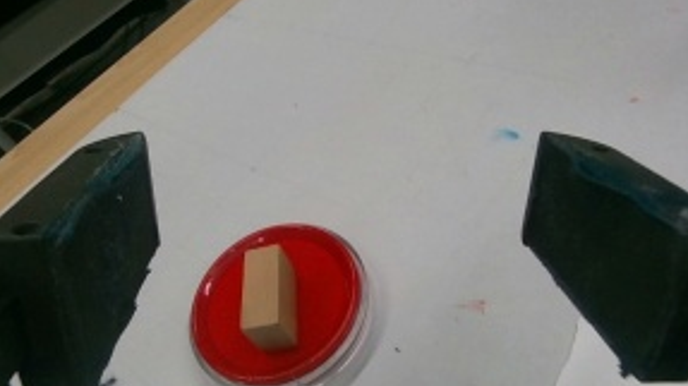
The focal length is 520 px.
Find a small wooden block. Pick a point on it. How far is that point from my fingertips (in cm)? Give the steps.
Where the fingertips would meet: pixel (337, 176), depth ≈ 10.8 cm
Small wooden block: pixel (269, 279), depth ≈ 20.0 cm
Forward = object depth - fingertip depth = 20.0 - 10.8 = 9.2 cm
Right of the fingertips ≈ -2.2 cm
Down from the fingertips ≈ 3.5 cm
Straight-line distance = sqrt(forward^2 + right^2 + down^2) = sqrt(9.2^2 + (-2.2)^2 + 3.5^2) = 10.1 cm
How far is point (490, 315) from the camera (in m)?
0.204
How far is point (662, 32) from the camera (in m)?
0.269
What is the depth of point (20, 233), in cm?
7.3
